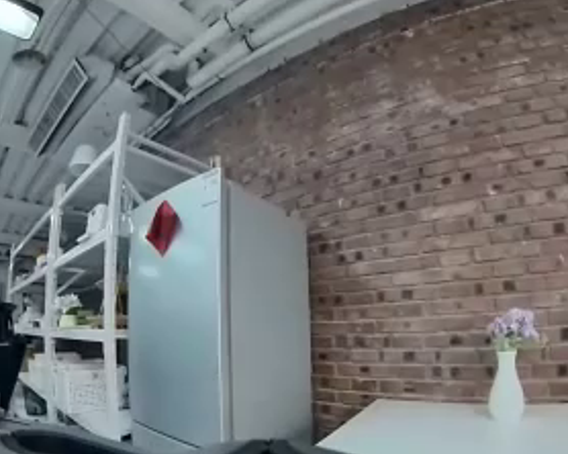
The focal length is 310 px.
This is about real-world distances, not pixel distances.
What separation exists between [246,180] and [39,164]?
303.8 cm

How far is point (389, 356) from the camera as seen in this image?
1070mm

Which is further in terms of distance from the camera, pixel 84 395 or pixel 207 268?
pixel 84 395

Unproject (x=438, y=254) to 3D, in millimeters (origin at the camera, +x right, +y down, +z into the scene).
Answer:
(564, 86, 1073)

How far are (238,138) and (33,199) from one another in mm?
3914

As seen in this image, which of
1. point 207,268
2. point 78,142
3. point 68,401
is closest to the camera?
point 207,268

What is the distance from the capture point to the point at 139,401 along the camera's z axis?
0.93 meters

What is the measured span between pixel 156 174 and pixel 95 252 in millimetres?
512

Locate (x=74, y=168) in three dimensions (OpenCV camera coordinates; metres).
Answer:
(-1.348, -0.428, 1.816)

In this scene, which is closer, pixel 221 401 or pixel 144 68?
pixel 221 401

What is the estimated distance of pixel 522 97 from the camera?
40.12 inches

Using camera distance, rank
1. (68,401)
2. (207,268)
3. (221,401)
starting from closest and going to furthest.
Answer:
(221,401) < (207,268) < (68,401)

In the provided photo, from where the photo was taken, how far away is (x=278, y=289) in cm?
108.2

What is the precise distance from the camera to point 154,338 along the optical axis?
938 mm

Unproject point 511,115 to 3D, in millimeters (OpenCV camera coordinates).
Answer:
(847, -452, 1030)

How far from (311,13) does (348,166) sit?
79.5 cm

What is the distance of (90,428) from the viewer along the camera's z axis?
3.307 feet

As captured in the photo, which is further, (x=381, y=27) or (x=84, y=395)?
(x=381, y=27)

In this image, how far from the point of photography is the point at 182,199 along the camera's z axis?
0.99 m

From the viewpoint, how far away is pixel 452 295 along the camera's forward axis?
100.6 centimetres

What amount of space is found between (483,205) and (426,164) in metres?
0.27

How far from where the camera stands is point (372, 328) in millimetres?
1137

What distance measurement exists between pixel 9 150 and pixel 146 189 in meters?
2.62
